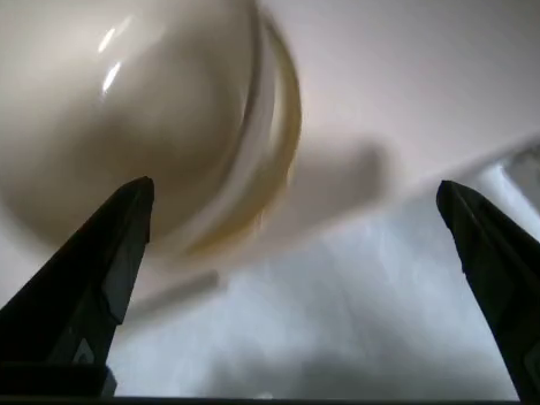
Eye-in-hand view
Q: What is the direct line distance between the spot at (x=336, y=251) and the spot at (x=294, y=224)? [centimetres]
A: 42.7 centimeters
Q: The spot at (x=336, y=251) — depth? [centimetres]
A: 62.8 centimeters
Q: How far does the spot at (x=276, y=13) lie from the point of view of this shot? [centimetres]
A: 22.7 centimeters
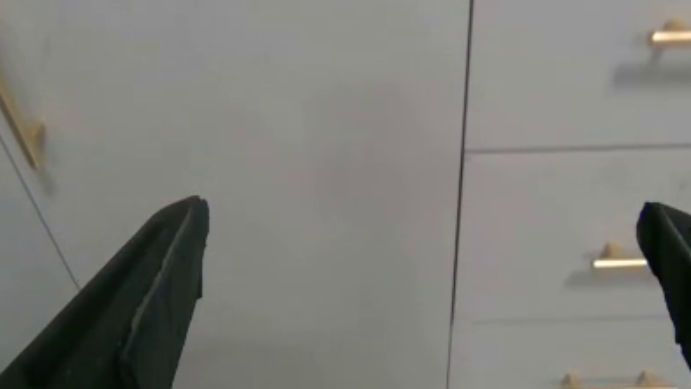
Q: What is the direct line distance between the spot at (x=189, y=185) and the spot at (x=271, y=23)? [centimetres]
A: 16.3 centimeters
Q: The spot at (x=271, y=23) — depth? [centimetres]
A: 41.1 centimeters
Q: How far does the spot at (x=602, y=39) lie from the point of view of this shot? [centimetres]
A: 41.0 centimeters
